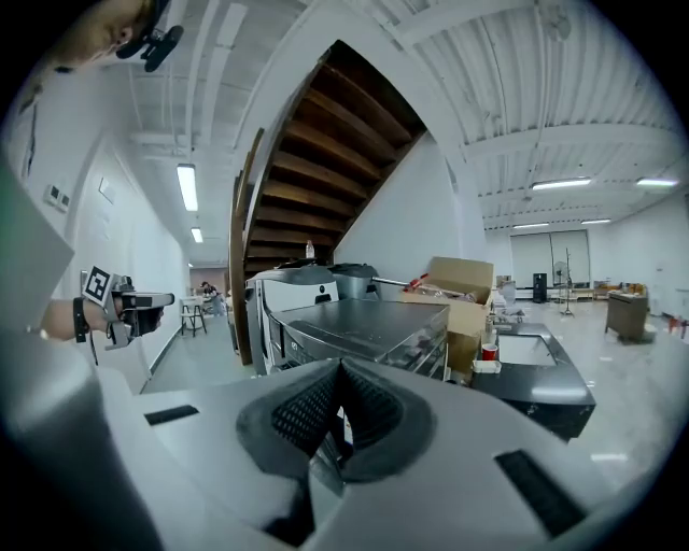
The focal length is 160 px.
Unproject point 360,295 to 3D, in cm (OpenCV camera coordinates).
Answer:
(13.2, 16.0, 147.0)

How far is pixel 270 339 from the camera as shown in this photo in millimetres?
646

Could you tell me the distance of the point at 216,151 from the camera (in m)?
1.22

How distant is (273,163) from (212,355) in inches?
96.30

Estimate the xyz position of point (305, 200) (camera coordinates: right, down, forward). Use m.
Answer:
(-0.386, -0.739, 1.448)

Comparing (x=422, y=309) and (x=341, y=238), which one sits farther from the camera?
(x=341, y=238)

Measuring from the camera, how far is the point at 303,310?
735 millimetres

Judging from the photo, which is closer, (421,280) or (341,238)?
(421,280)

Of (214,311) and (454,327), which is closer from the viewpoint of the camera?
(454,327)

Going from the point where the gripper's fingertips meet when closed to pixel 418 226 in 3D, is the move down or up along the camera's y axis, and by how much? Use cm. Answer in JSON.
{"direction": "up", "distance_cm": 55.6}

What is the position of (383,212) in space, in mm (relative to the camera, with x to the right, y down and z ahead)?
(423, -724, 1705)

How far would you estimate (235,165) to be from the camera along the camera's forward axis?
1.40m

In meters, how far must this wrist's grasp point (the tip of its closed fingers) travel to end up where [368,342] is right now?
0.25

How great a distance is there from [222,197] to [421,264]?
301.3 centimetres

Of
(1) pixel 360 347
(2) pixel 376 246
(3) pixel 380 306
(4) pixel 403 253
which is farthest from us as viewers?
(2) pixel 376 246

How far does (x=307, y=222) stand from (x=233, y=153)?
47.19 inches

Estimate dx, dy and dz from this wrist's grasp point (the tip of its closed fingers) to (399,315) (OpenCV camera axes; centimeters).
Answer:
(19.2, 7.7, 42.6)

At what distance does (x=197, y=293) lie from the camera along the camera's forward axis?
3229 mm

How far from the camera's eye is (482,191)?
7.460 feet

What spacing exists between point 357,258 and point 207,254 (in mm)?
3857

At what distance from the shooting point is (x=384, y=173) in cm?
156.3

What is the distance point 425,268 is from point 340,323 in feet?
4.19

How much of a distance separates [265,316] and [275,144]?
119.2cm

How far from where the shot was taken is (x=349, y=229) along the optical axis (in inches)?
81.29

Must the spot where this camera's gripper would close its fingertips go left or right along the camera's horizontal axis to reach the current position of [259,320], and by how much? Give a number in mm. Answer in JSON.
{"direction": "left", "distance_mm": 571}

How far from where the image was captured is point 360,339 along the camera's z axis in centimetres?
35.6

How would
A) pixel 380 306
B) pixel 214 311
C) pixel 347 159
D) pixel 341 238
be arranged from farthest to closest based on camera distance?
pixel 214 311, pixel 341 238, pixel 347 159, pixel 380 306
